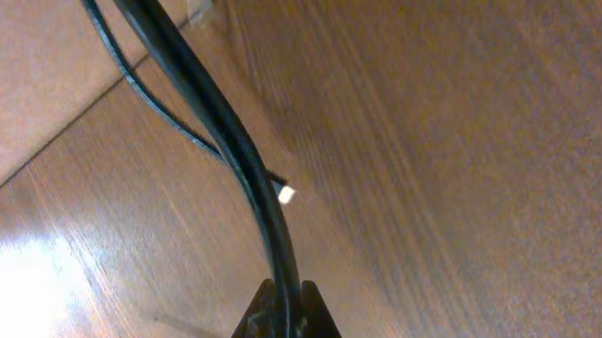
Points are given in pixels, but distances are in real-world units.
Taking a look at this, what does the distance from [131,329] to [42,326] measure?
95 mm

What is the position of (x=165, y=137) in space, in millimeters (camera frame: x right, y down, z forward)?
(-99, -23, 258)

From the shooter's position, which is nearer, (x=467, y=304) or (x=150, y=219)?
(x=467, y=304)

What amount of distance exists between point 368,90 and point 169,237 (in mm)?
176

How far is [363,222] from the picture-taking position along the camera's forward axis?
224 mm

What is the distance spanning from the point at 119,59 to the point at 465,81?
228mm

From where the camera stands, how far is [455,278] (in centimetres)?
21.1

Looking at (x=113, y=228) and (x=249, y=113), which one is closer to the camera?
(x=249, y=113)

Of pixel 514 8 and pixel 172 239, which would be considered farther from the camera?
pixel 172 239

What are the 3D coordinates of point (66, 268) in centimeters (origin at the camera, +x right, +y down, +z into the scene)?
(-19.5, 8.3, 28.9)

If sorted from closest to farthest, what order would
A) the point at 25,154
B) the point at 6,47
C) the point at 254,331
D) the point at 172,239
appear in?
the point at 254,331 < the point at 6,47 < the point at 172,239 < the point at 25,154

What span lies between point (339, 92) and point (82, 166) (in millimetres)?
212

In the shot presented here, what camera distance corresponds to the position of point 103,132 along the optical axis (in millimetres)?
273

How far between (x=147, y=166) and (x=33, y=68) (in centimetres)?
9.2

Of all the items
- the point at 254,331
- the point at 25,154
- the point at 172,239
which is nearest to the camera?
the point at 254,331

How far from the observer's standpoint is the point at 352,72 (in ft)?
0.727

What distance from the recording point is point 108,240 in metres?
0.276

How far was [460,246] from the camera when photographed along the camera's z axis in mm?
210

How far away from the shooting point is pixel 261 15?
235 millimetres

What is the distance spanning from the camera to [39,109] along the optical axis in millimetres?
252

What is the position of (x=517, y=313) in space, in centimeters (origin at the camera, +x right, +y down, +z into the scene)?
(12.4, 8.3, 20.4)

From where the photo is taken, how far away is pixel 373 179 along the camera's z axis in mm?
221

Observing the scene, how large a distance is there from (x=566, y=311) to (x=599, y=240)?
0.142ft
